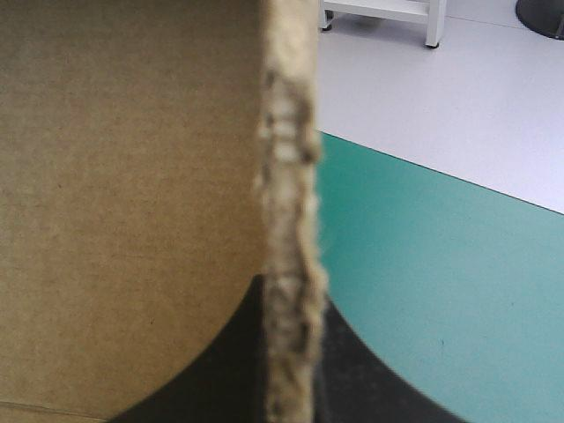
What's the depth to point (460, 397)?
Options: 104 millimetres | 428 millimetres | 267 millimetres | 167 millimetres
428 millimetres
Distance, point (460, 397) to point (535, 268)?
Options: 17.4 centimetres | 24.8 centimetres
17.4 centimetres
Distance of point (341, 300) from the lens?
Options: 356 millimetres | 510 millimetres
510 millimetres
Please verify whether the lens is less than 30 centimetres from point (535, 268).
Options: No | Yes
No
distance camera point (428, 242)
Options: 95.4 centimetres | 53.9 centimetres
53.9 centimetres
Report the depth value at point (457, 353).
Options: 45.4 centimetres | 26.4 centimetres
45.4 centimetres
